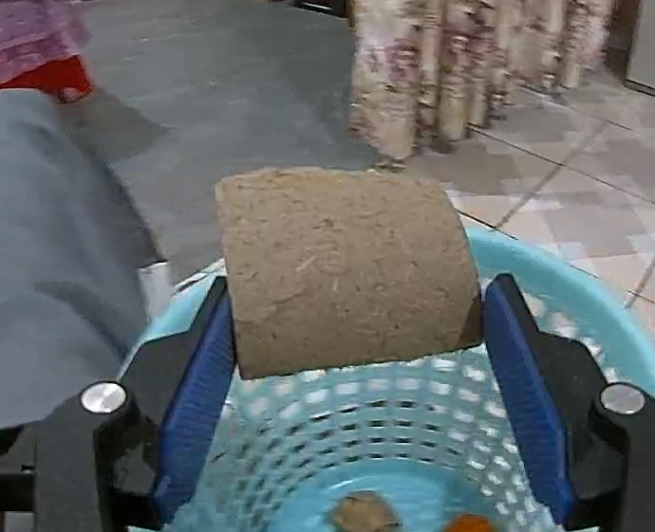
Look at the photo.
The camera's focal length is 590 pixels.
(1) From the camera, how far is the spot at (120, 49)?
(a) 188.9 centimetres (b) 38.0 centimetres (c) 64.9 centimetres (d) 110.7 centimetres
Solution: a
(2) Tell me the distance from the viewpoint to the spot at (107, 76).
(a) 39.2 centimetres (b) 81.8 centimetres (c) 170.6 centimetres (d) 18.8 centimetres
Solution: c
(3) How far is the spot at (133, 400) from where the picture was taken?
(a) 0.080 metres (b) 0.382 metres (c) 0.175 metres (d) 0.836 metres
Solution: a
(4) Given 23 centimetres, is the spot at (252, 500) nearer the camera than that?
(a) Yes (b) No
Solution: b
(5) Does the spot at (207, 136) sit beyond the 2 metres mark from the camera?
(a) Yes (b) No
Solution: b
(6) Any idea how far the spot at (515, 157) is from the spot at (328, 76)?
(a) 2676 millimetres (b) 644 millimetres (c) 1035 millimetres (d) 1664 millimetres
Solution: b
